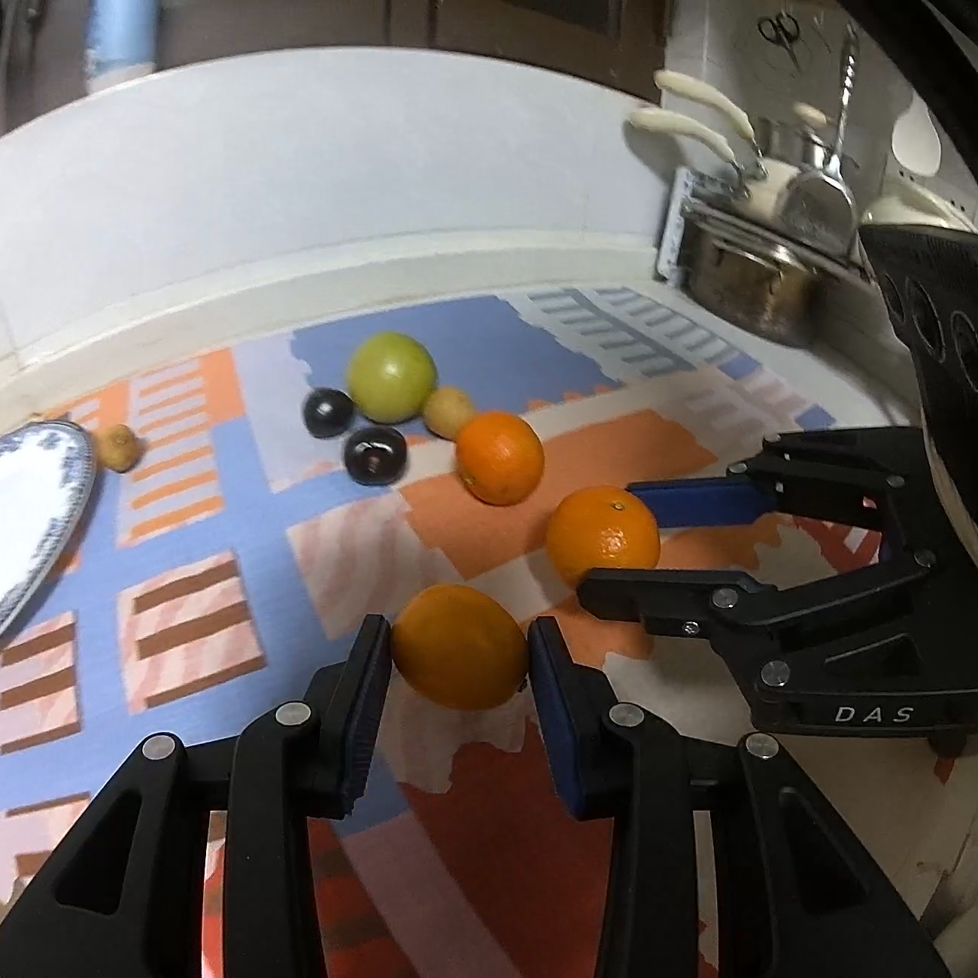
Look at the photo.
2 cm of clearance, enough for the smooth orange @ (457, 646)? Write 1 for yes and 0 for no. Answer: 0
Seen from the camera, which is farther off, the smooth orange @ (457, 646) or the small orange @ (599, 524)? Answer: the small orange
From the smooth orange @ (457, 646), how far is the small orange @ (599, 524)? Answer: 6.6 cm
